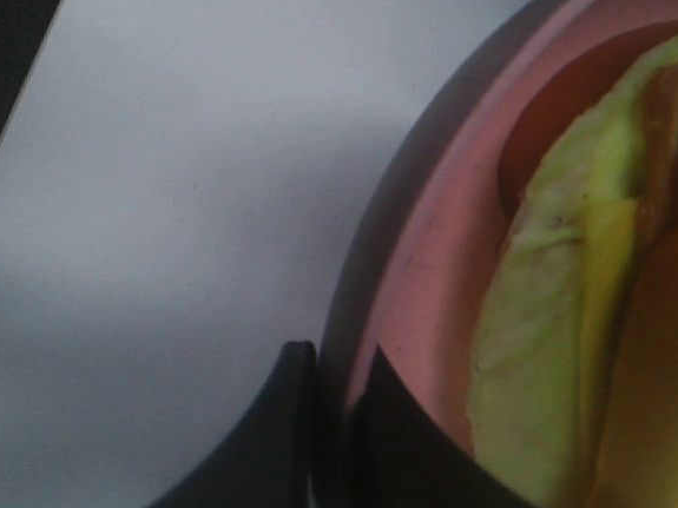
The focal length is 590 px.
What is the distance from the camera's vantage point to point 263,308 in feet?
0.918

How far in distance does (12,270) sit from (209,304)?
0.261ft

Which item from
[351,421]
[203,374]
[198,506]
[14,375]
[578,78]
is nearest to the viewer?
[198,506]

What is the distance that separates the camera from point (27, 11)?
0.209 metres

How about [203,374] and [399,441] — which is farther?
[203,374]

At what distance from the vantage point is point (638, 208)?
11.9cm

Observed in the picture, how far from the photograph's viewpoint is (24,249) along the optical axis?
0.732 ft

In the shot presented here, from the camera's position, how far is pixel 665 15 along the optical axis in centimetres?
12.4

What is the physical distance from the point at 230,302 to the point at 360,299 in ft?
0.607

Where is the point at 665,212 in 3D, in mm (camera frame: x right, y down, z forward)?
(63, -8, 116)

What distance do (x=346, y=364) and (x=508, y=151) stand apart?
0.058m

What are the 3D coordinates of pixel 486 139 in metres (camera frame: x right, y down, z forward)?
(0.030, -0.023, 0.121)

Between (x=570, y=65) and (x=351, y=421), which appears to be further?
(x=570, y=65)

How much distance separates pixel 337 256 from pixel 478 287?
168 mm

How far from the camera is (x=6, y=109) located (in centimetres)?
21.1

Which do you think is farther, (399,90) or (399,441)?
(399,90)

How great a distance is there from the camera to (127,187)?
237 mm

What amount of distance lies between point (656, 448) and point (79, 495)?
22.9 centimetres

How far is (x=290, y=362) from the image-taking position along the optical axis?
105 mm

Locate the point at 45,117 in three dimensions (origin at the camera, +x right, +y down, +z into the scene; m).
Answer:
(-0.110, -0.051, 0.217)

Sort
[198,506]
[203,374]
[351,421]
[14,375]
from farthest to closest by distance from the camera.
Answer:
[203,374]
[14,375]
[351,421]
[198,506]

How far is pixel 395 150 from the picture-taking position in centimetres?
29.8

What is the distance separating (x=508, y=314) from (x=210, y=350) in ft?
0.573
